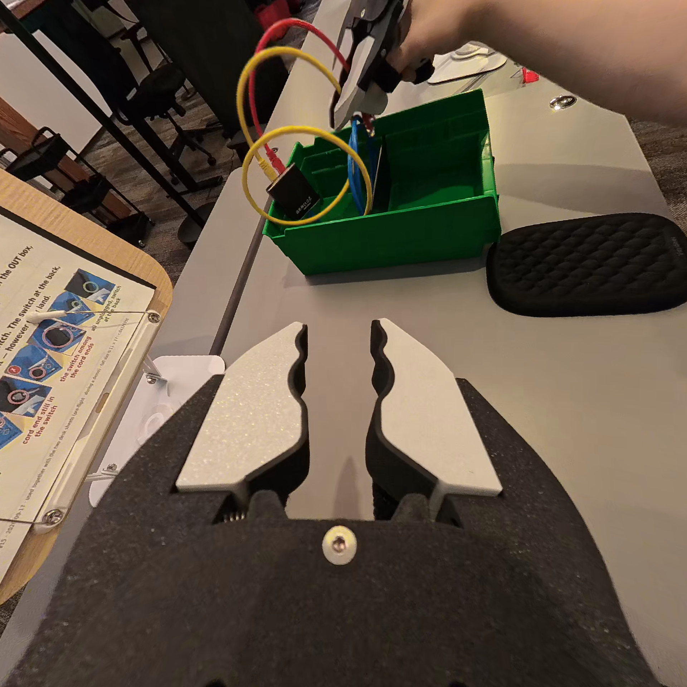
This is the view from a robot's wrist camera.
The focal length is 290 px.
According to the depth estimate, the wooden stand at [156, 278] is three hundred forty-two millimetres from the camera.
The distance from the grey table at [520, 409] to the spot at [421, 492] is two hundred seventy-six millimetres.
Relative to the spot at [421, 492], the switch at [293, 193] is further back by three hundred forty-six millimetres.
